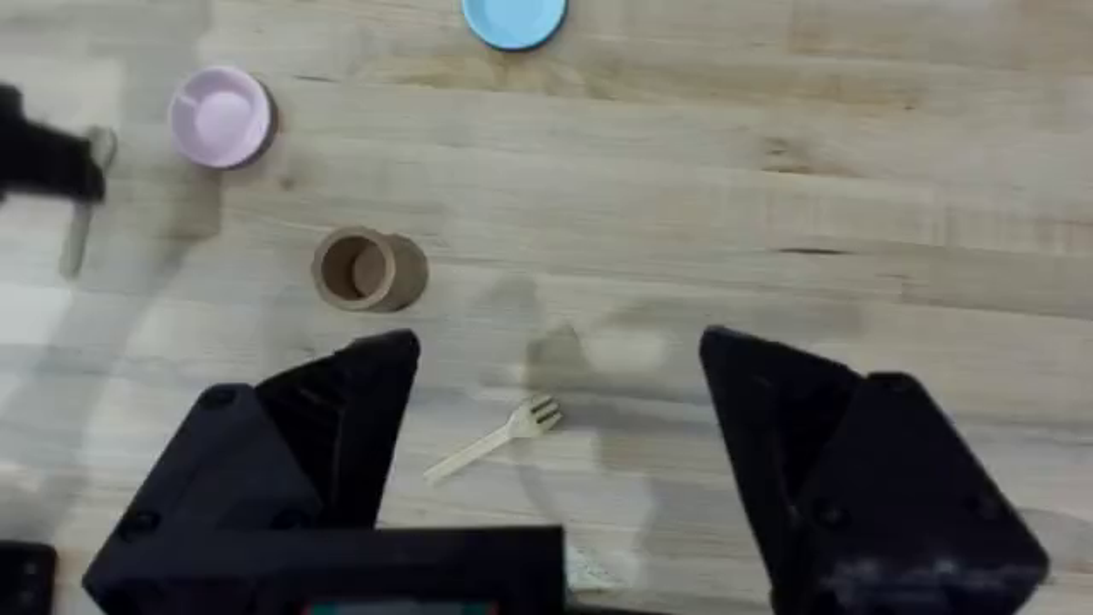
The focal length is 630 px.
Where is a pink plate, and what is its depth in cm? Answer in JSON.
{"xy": [224, 117], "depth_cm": 48.5}
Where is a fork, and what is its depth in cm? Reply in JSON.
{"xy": [496, 438], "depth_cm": 46.7}
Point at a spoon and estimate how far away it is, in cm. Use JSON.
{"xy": [77, 231], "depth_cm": 49.1}
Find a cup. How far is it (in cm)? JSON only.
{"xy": [356, 270], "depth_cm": 46.0}
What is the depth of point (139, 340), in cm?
48.5
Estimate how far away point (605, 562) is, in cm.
46.2
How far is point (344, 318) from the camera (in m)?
0.479
